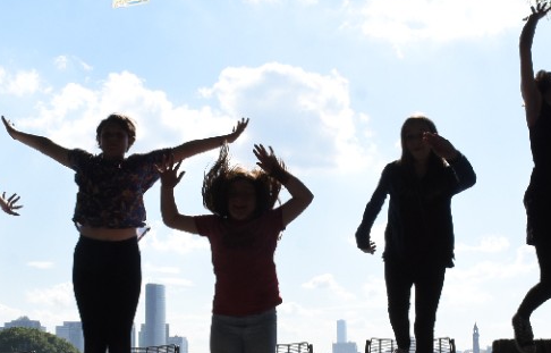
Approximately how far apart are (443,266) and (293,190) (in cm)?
108

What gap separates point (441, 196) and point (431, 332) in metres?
0.89

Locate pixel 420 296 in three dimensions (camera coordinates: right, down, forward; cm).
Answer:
(93, 78, 683)

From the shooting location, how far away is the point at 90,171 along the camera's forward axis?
6637 millimetres

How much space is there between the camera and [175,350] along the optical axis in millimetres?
10022

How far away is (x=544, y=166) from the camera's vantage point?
6.29 metres

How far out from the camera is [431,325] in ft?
22.5

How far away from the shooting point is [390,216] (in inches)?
269

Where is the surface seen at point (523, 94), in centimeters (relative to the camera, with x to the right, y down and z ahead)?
(148, -48, 643)

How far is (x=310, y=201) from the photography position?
675 centimetres

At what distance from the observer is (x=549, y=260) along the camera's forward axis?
628 cm

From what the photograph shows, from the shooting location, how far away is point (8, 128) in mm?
6930

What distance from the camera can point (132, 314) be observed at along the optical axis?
6474 millimetres

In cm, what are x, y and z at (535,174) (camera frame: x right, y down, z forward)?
(155, -1, 635)
